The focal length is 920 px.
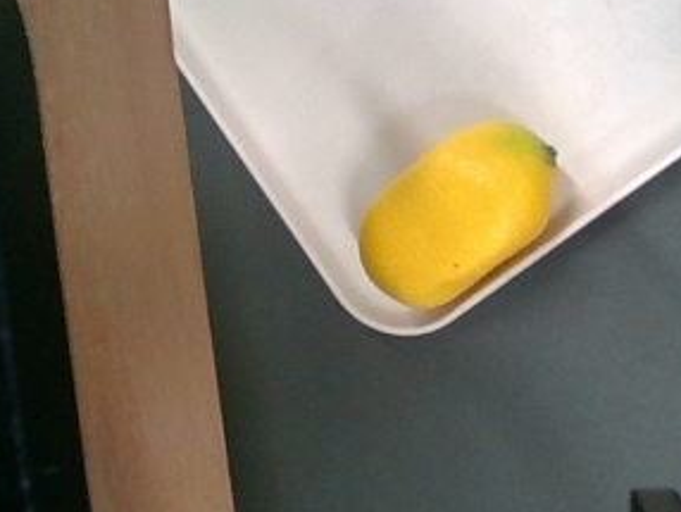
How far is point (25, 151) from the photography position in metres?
0.130

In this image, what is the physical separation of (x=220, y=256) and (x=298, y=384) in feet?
0.218

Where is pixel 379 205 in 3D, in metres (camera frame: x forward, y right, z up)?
(0.341, 0.015, 0.019)

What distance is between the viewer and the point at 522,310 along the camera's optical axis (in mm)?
365

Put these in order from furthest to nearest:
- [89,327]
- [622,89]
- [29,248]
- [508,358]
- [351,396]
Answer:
[351,396] > [508,358] > [622,89] > [89,327] > [29,248]

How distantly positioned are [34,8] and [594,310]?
24.2 centimetres

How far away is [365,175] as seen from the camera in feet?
1.245

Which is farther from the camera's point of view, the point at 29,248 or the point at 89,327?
the point at 89,327

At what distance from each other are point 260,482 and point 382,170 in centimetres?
15.2

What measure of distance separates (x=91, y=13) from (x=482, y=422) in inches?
9.44

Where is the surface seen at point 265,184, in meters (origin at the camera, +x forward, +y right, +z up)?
(0.391, -0.031, 0.031)

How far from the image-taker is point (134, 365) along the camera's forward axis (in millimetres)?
201

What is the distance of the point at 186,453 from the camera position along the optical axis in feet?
0.704

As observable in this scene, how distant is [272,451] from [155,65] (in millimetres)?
232

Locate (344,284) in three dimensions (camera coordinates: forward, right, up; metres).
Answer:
(0.386, 0.002, -0.012)

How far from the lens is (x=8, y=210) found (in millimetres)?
124

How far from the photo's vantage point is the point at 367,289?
384mm

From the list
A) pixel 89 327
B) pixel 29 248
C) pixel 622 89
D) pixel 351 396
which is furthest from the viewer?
pixel 351 396

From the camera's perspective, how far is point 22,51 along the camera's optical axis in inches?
5.35

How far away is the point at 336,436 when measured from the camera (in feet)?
1.325

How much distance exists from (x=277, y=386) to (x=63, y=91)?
0.787ft

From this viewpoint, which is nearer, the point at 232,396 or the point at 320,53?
the point at 320,53

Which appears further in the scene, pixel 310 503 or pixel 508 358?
pixel 310 503
